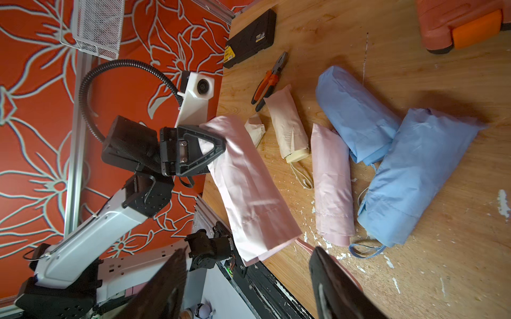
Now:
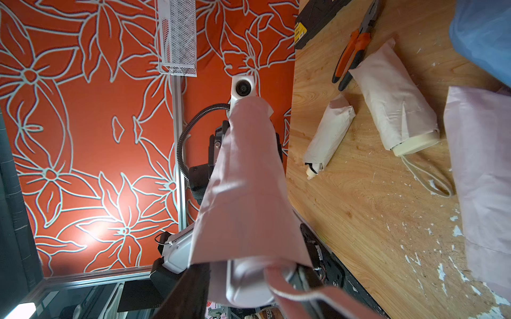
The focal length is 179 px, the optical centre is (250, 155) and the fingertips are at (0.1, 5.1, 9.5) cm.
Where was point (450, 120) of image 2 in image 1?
[313, 143]
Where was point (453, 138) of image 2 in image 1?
[313, 153]
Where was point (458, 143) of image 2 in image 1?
[315, 156]
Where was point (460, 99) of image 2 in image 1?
[317, 131]
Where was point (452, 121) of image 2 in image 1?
[314, 143]
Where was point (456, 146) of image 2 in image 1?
[314, 158]
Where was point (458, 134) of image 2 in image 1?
[315, 151]
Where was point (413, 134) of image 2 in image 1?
[296, 149]
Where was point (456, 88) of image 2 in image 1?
[316, 125]
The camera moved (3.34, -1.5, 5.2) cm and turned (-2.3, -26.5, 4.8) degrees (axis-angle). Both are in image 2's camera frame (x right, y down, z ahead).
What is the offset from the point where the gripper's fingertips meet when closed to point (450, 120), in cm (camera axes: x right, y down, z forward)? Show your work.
In image 1: (313, 143)
Lens distortion: small
Without the rotation = (313, 143) rotated by (2.3, 26.5, -4.8) degrees = (433, 119)
Parallax in x = 433 - 450 = -17 px
Pixels from centre = 433 - 250 = 183 px
Depth = (focal length * move right - pixels from centre * move ahead) / parallax = (179 * 3.34 - 183 * 5.2) / (-17) = (597.86 - 951.6) / (-17) = -353.74 / (-17) = 20.8 cm
Right of the camera ≈ 23.4 cm
Down from the camera ≈ -3.8 cm
From the fingertips = (right, down, depth) - fingertips = (23.4, -3.8, 20.8) - (0.1, 5.1, 9.5) = (23.3, -8.9, 11.3) cm
Would closing now pinch that exact spot? no
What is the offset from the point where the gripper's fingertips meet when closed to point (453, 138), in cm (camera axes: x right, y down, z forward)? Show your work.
In image 1: (313, 153)
Lens distortion: small
Without the rotation = (313, 153) rotated by (2.3, 26.5, -4.8) degrees = (434, 132)
Parallax in x = 434 - 453 = -19 px
Pixels from centre = 434 - 250 = 184 px
Depth = (focal length * move right - pixels from centre * move ahead) / parallax = (179 * 3.34 - 184 * 5.2) / (-19) = (597.86 - 956.8) / (-19) = -358.94 / (-19) = 18.9 cm
Right of the camera ≈ 21.6 cm
Down from the camera ≈ -1.7 cm
From the fingertips = (right, down, depth) - fingertips = (21.6, -1.7, 18.9) - (0.1, 5.1, 9.5) = (21.5, -6.8, 9.4) cm
Would closing now pinch that exact spot? no
